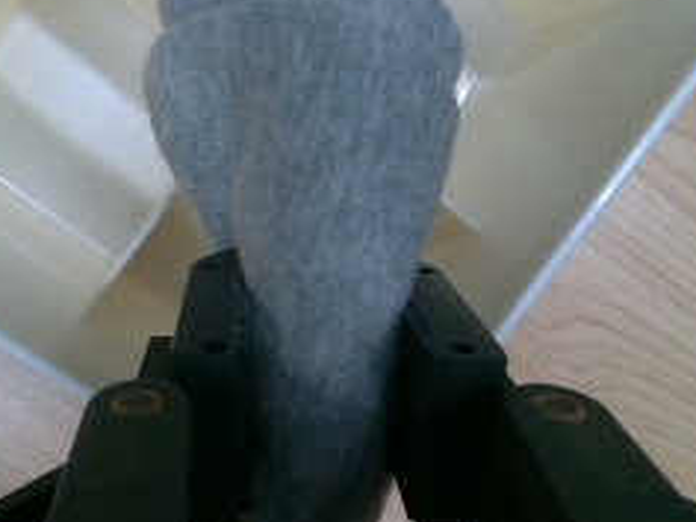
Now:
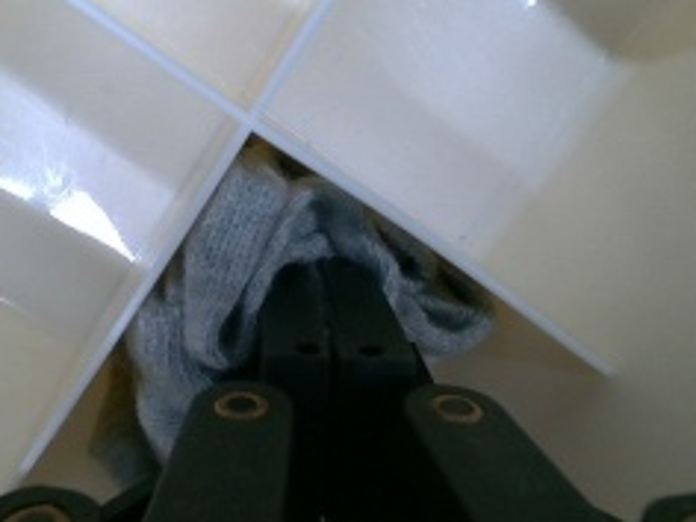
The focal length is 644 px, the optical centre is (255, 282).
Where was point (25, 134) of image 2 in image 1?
[84, 99]
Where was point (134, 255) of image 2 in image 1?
[155, 193]
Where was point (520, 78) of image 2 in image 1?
hidden
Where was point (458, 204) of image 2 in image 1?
hidden
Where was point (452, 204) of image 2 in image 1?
hidden
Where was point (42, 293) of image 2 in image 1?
[83, 219]
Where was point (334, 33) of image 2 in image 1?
hidden
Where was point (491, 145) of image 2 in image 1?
hidden
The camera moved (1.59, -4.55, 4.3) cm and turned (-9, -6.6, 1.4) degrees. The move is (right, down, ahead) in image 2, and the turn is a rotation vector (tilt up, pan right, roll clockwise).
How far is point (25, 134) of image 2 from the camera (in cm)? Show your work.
Same point in image 1: (84, 99)
Lens distortion: small
With the camera's turn undone = (84, 99) rotated by (9, 6.6, -1.4) degrees = (148, -7)
Parallax in y = -7 − 134 = -141 px
Pixels from centre = -7 − 282 = -289 px
Depth = (focal length × move down − pixels from centre × move ahead) ÷ parallax = (644 × (-4.55) − (-289) × 4.3) ÷ (-141) = (-2930.2 − (-1242.7)) ÷ (-141) = -1687.5 ÷ (-141) = 12.0 cm
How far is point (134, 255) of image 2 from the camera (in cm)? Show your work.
Same point in image 1: (155, 193)
Lens distortion: small
With the camera's turn undone = (155, 193) rotated by (9, 6.6, -1.4) degrees = (225, 90)
Parallax in y = 90 − 255 = -165 px
Pixels from centre = 90 − 282 = -192 px
Depth = (focal length × move down − pixels from centre × move ahead) ÷ parallax = (644 × (-4.55) − (-192) × 4.3) ÷ (-165) = (-2930.2 − (-825.6)) ÷ (-165) = -2104.6 ÷ (-165) = 12.8 cm
